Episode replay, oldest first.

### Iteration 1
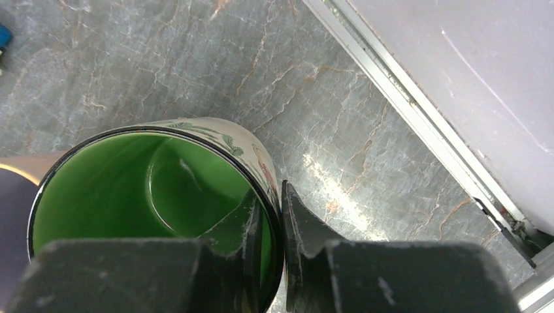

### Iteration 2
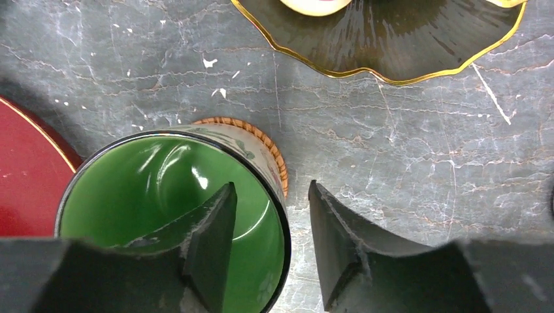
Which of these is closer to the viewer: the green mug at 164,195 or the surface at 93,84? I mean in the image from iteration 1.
The green mug at 164,195.
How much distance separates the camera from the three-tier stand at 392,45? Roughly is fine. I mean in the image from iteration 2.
195 millimeters.
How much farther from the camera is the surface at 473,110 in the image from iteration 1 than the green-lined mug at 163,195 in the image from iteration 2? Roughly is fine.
60 millimeters.
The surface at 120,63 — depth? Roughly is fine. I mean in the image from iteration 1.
254 millimeters.
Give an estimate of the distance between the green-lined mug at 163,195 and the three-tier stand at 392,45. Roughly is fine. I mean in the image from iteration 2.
186 millimeters.
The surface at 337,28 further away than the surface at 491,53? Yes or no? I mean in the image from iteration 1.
Yes.
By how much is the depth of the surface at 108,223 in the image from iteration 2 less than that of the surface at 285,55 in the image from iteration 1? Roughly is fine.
110 millimeters.
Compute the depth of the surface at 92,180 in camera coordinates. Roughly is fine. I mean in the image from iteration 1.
128 millimeters.
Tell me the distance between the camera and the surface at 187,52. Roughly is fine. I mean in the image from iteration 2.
220 millimeters.
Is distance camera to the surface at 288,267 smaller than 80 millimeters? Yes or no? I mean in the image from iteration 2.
No.
